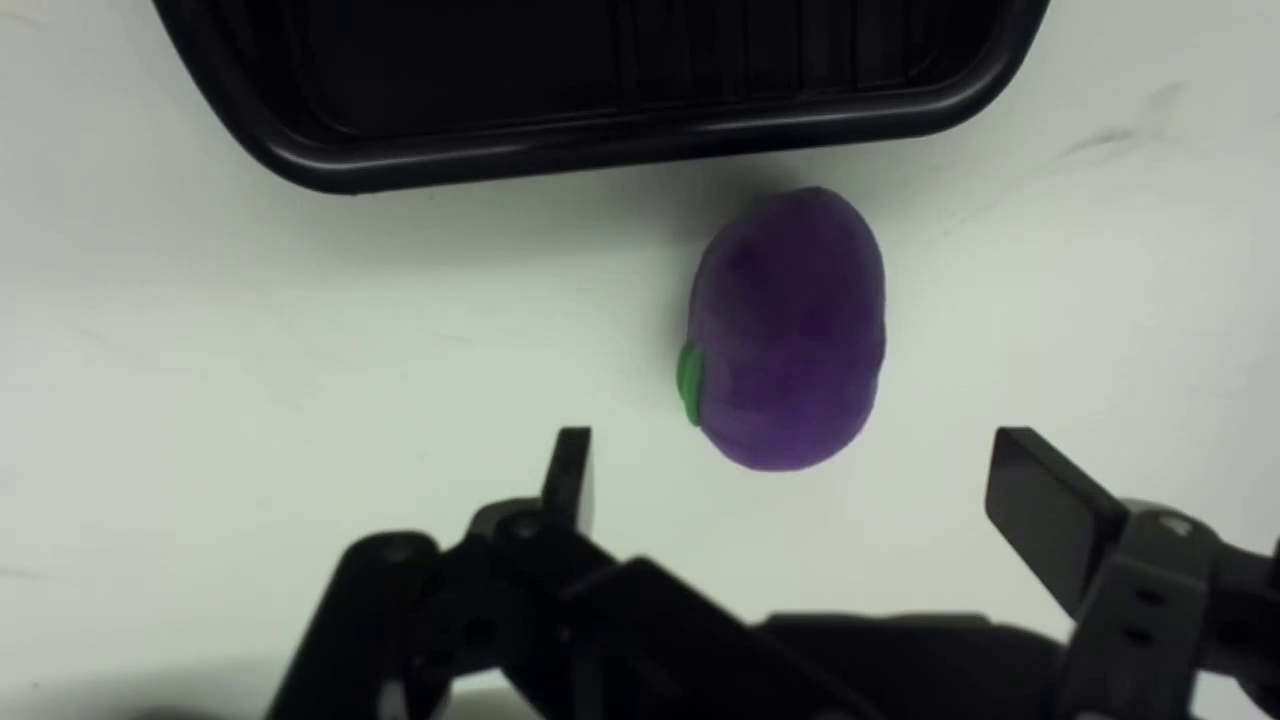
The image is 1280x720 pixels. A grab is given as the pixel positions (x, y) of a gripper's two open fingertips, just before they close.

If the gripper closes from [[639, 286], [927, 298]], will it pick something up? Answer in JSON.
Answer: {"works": true}

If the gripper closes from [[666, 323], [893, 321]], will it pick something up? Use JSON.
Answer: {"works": true}

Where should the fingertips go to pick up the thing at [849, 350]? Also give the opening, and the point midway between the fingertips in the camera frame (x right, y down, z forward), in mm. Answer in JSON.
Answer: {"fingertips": [[661, 313], [899, 336]], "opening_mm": 75, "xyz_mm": [43, -12, 226]}

